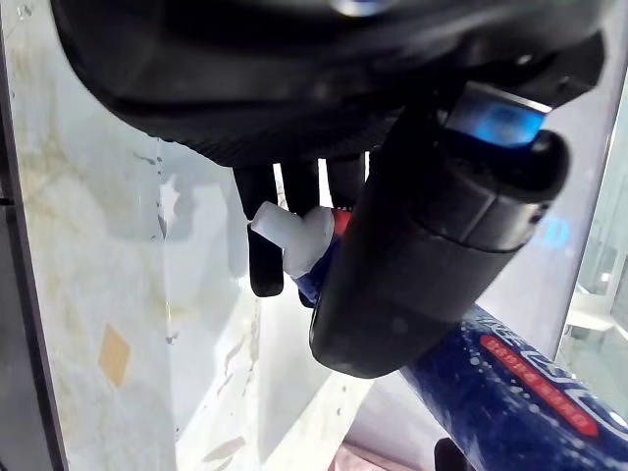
I need to know which of the spot at <234, 266> and the spot at <346, 441> is farther from the camera. Answer in a sentence. Answer: The spot at <346, 441> lies farther out.
How far back from the lens is the spot at <172, 266>? Answer in a sentence. Answer: I'd estimate 6.8 inches.
How far back from the lens is the spot at <357, 247>? Tell me briefly. Answer: Maybe 2.6 inches.
Estimate how far from the lens the spot at <214, 128> is. Answer in a sentence. Answer: That's 2.5 inches.
Please tell me the depth of the spot at <498, 384> as seen from the camera. Tell me briefly. Answer: 2.8 inches from the camera.
